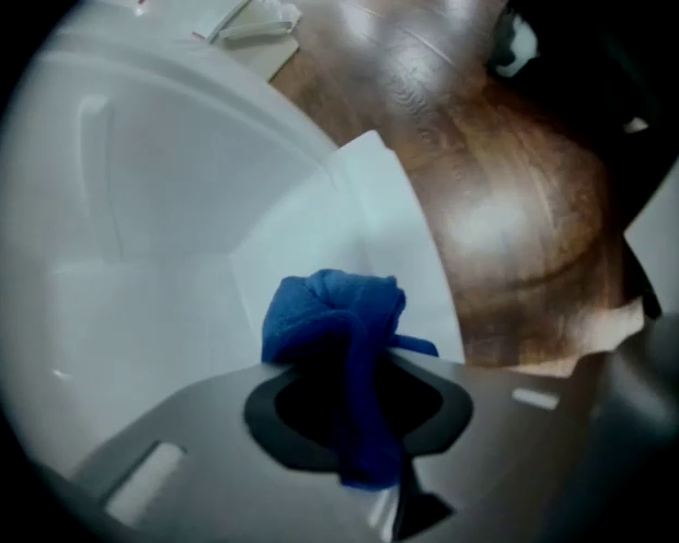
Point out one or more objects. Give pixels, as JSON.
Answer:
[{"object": "blue cloth", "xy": [341, 318]}]

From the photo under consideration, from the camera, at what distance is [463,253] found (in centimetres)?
15.6

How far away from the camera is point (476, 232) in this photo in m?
0.148

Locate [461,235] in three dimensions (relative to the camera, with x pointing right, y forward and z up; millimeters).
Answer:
(136, 156, 40)

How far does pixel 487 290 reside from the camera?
0.474 ft

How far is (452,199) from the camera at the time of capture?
0.517 feet

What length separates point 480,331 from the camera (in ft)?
0.482

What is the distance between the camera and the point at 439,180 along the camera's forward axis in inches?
6.39

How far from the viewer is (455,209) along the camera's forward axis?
157 mm

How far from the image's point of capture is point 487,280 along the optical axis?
5.69 inches

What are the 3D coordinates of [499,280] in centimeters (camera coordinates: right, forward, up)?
(17.7, 13.8, -1.1)
